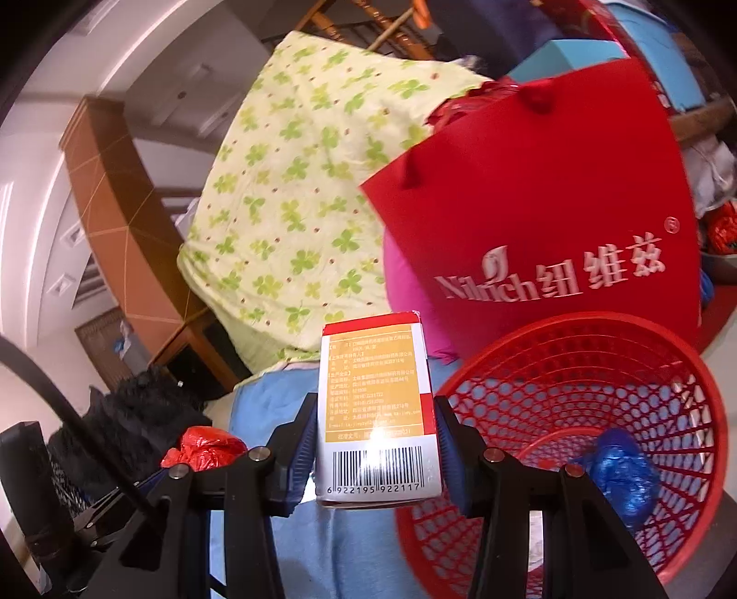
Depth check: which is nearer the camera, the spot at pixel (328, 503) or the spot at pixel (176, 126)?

the spot at pixel (328, 503)

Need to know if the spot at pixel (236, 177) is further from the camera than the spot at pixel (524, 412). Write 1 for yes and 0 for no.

1

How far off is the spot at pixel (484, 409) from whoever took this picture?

~243 mm

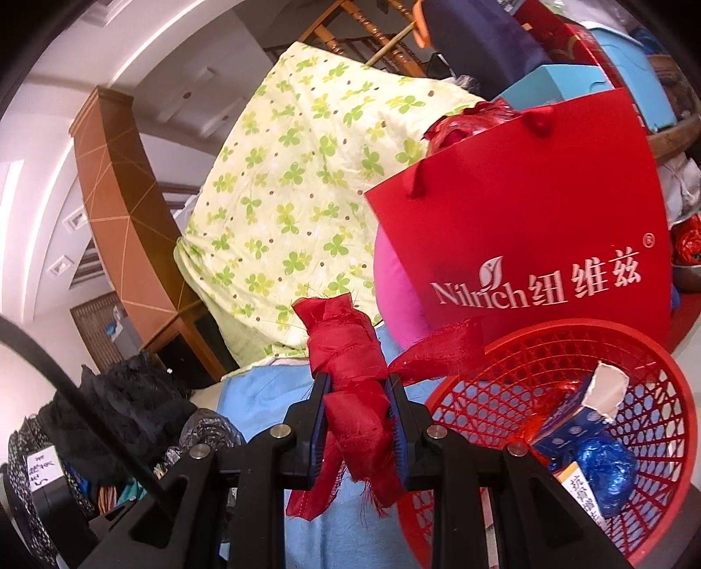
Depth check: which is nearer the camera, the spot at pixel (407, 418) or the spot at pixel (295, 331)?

the spot at pixel (407, 418)

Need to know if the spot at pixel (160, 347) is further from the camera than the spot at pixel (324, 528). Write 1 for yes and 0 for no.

1

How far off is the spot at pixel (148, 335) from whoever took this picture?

~1121 mm

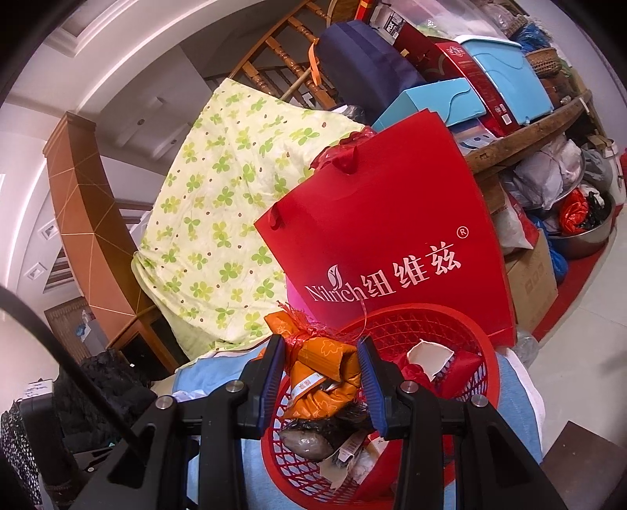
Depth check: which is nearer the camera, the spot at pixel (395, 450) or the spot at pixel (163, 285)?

the spot at pixel (395, 450)

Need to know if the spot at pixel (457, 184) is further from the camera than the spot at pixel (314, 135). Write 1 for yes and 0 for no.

0

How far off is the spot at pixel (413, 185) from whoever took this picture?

~218 mm

